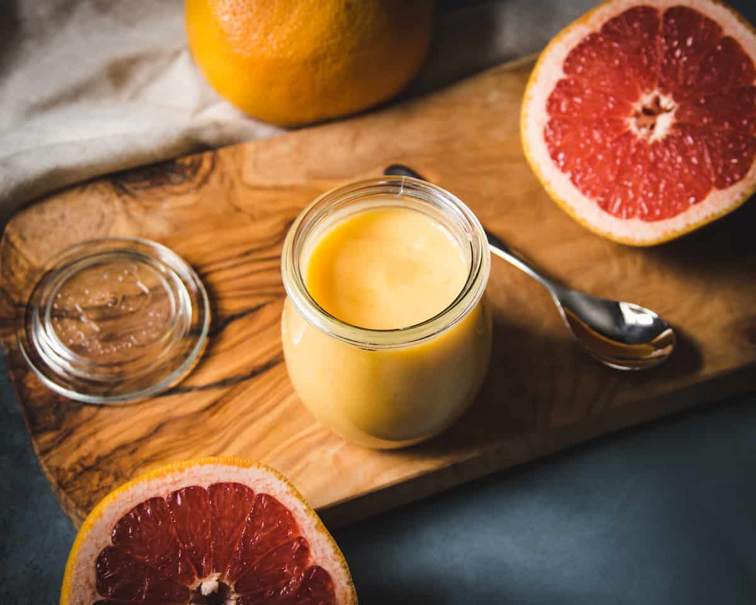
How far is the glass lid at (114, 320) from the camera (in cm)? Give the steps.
Edge pixels: (21, 320), (211, 320)
True size ≈ 7.8 cm
Size in the image = 211 - 21 = 190 px
Focal length ≈ 1010 px
Distance from the camera = focal length * true size / size in the image = 1010 * 7.8 / 190 = 41.5 cm
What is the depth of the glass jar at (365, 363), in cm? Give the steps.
Edge pixels: (386, 176), (386, 448)
True size ≈ 9.2 cm
Size in the image = 448 - 176 = 272 px
Distance from the camera = focal length * true size / size in the image = 1010 * 9.2 / 272 = 34.2 cm
